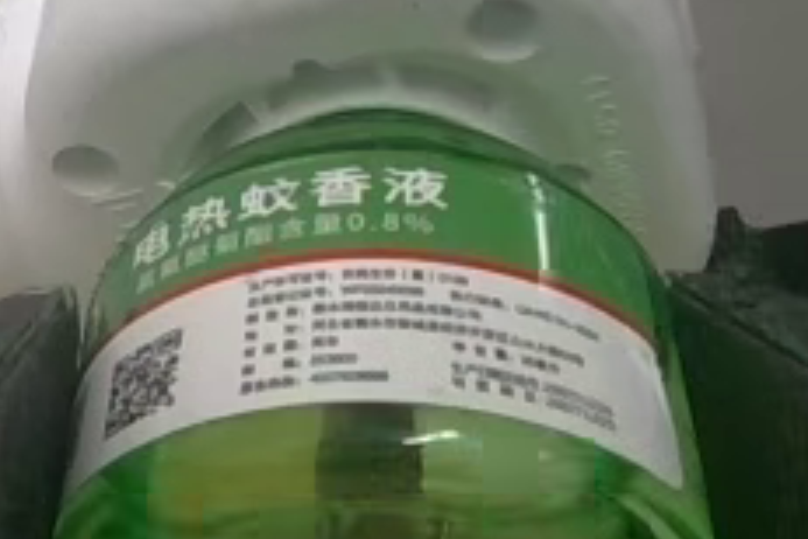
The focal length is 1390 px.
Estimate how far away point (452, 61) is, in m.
0.092
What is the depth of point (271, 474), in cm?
7.2
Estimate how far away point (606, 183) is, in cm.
10.4
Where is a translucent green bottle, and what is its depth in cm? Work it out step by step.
Location: (386, 526)
Endpoints: (75, 444), (690, 444)
Size in pixels = 690 - 75 = 615 px
Real size ~ 3.5 cm
Depth = focal length * real size / size in pixels = 1390 * 3.5 / 615 = 7.9 cm
